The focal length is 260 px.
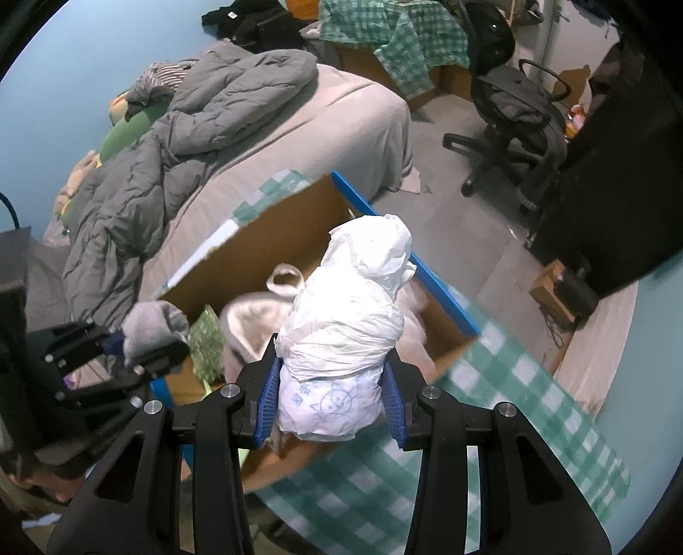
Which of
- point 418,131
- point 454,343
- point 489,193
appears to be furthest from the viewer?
point 418,131

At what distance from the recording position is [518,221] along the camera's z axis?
41.23 inches

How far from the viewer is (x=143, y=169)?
0.638 m

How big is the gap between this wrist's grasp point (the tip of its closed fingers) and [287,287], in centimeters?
16.5

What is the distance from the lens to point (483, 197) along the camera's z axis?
1.124 meters

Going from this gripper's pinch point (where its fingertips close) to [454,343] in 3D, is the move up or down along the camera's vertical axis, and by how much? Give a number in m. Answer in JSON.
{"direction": "down", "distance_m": 0.028}

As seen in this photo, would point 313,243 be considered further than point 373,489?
Yes

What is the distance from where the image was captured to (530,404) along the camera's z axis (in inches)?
9.53

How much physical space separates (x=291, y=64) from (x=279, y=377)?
42.33 inches

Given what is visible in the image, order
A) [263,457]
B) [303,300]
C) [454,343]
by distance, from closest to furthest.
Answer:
[303,300] → [454,343] → [263,457]

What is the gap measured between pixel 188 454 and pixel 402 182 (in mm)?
1308

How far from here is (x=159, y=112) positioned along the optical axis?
0.915 meters

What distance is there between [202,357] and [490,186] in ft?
4.674

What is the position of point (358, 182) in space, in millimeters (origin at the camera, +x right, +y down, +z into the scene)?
(113, -379, 1005)

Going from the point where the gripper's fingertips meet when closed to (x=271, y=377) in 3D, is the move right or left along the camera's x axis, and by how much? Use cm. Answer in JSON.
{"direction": "left", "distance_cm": 2.2}

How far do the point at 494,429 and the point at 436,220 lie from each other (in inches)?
47.01

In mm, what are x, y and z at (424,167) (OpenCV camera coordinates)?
(496, -576, 1237)

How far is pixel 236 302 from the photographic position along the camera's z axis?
0.196 metres

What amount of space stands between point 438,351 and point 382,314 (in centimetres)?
21.1

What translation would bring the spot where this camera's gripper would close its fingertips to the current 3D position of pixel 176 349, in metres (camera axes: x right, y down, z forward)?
(-0.113, 0.016, 0.033)

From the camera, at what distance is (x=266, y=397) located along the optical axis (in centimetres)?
7.8

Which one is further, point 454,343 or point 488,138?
point 488,138

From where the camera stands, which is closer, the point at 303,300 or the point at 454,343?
the point at 303,300

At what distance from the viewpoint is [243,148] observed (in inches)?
32.66

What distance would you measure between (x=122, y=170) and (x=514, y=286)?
5.476 ft

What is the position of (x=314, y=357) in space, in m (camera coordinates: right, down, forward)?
(-0.006, 0.028, 0.090)

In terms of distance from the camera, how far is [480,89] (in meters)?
0.706
